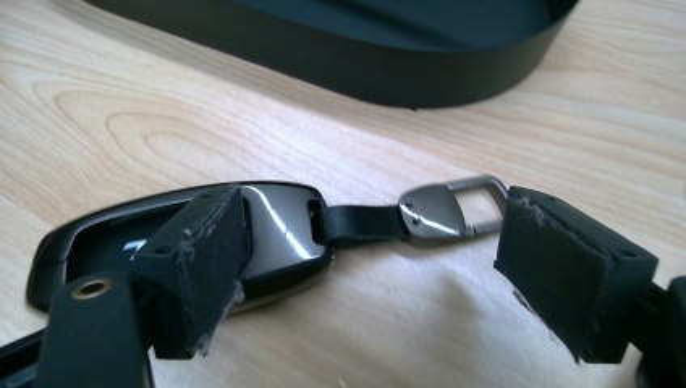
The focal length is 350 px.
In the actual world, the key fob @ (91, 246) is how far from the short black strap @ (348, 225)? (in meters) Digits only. 0.071
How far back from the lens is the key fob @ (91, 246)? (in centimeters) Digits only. 9.1
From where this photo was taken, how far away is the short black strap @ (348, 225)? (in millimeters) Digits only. 112
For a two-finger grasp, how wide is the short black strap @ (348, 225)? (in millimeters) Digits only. 12
